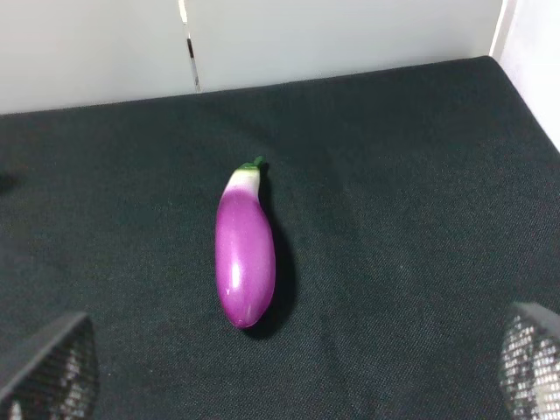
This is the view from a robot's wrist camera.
find the forward offset of the eggplant from the fingertips along the approach axis
Report lengths in cm. Return JSON. Answer: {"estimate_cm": 29.2}
Please say whether the eggplant lies to the right of the robot's hand. Return JSON. Answer: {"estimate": false}
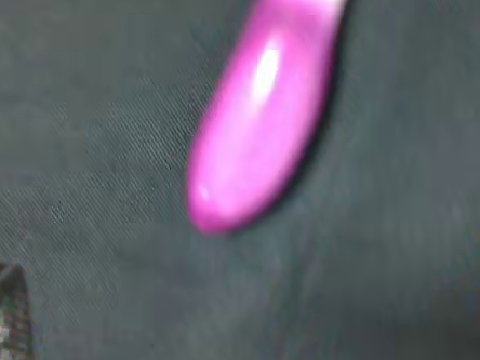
find the forward offset of the purple eggplant at (275,87) from the fingertips along the approach axis
Report lengths in cm. Return JSON. Answer: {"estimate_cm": 20.7}
Please say whether the purple eggplant at (275,87) lies to the right of the robot's hand. Return JSON. Answer: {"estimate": true}
